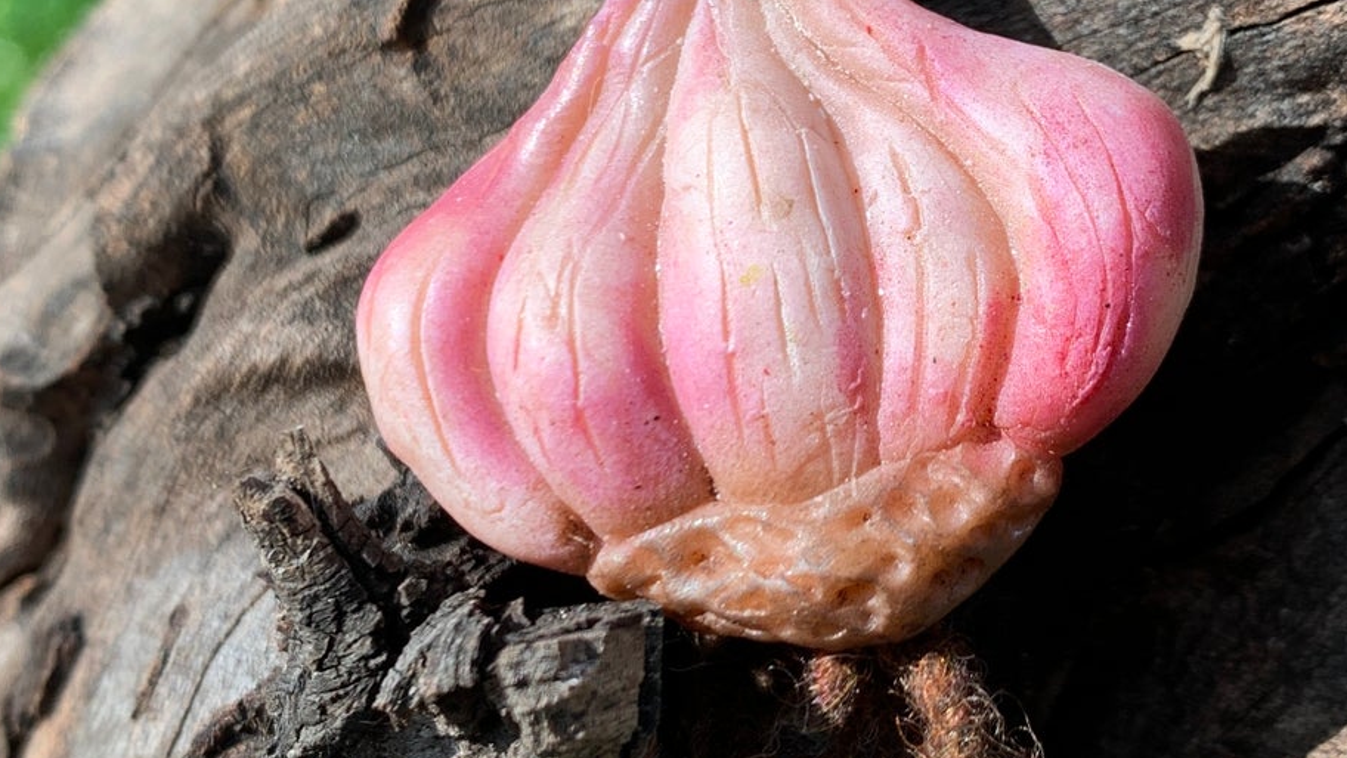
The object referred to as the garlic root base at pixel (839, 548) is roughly 2 cm long.
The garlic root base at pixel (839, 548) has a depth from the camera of 13 cm.
